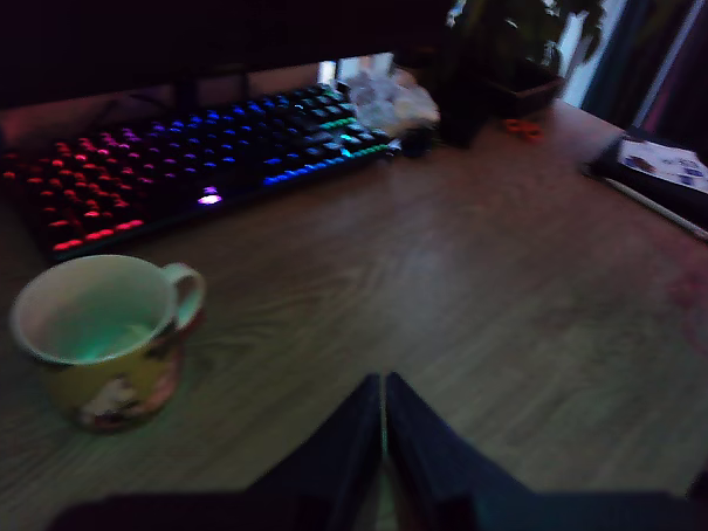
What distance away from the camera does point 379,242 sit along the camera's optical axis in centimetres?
49.6

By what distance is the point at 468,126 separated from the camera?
0.659 m

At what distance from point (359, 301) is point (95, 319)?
19.5 cm

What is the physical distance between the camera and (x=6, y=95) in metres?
0.395

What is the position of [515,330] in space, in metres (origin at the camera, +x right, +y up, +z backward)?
(0.133, -0.054, -0.433)

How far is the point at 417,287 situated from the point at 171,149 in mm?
259

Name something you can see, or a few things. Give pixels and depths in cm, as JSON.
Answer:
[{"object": "book", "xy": [673, 169], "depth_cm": 63.5}, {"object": "cup", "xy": [100, 339], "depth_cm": 34.4}]

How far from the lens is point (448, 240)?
511 mm

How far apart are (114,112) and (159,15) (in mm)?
179

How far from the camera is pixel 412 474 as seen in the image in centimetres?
8.4

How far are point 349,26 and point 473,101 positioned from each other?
22.5cm

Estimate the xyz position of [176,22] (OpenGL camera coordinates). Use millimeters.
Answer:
(-146, 199, -441)

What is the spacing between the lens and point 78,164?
46.0 centimetres

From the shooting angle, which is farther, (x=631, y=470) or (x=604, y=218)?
(x=604, y=218)

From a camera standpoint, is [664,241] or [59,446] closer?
[59,446]

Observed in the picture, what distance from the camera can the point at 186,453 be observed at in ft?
1.053

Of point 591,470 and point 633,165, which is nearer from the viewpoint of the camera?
point 591,470

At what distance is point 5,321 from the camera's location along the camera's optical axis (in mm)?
376
